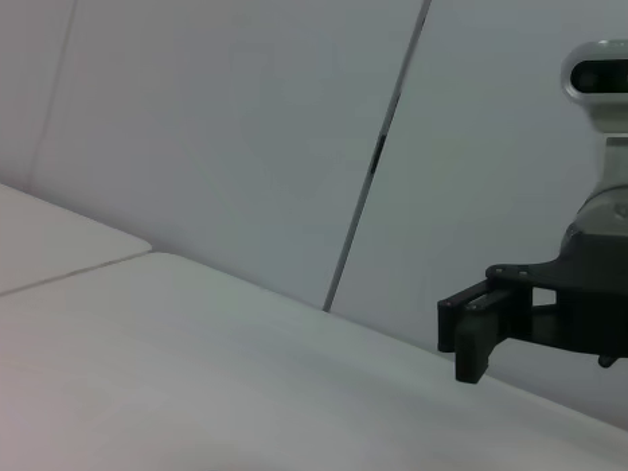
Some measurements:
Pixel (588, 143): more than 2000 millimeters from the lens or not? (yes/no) no
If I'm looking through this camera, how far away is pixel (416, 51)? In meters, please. Estimated at 0.835 meters.
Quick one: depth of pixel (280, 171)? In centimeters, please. About 89.8 centimeters from the camera.
